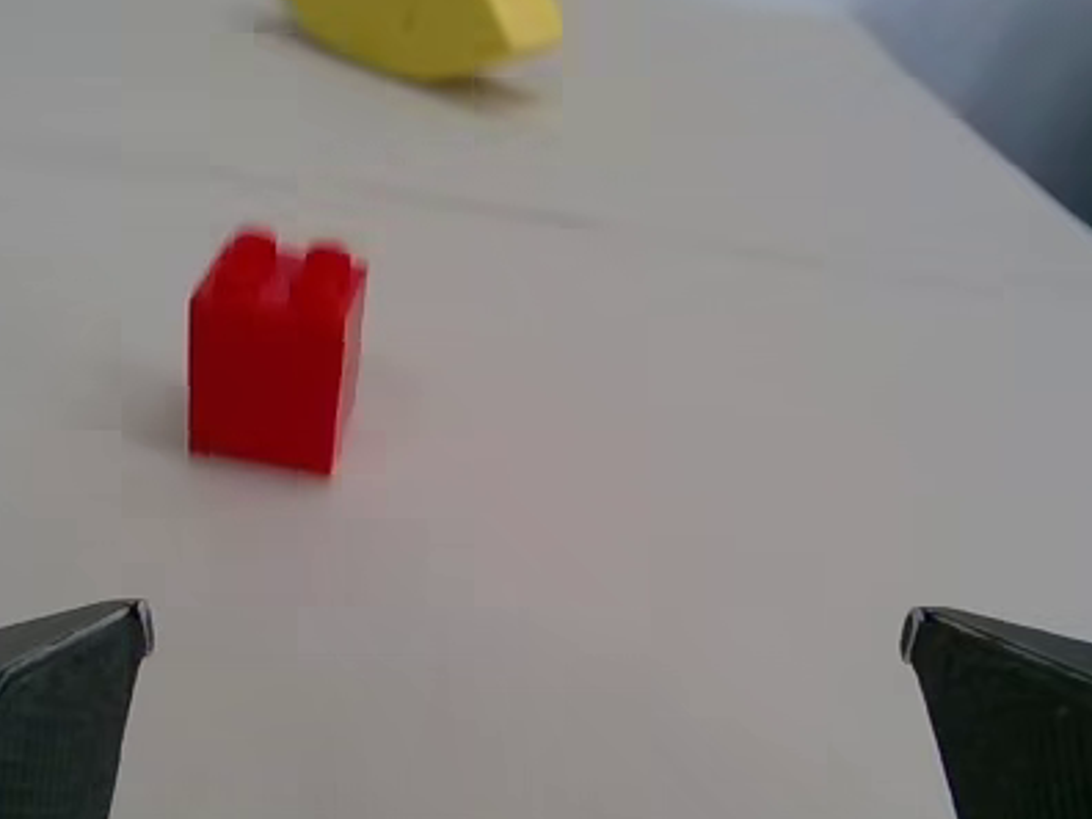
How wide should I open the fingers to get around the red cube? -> approx. 0.033m
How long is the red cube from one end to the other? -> approx. 0.048m
